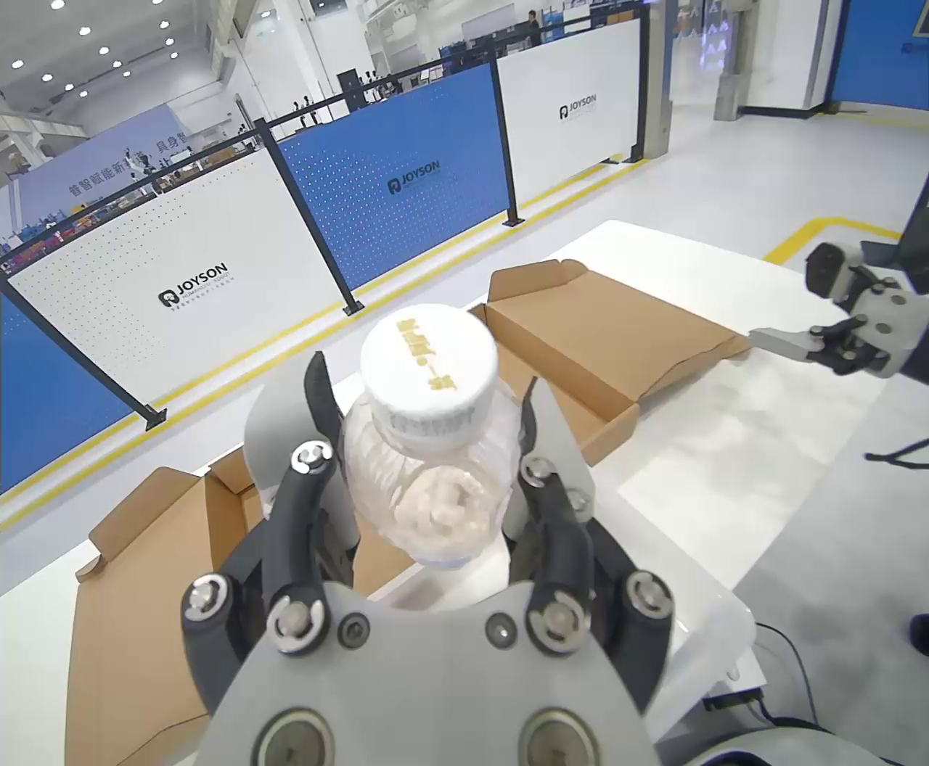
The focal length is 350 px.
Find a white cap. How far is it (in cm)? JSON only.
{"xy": [427, 357], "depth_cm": 8.9}
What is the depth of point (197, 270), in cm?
188.1
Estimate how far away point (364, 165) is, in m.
2.043
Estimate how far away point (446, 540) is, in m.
0.105
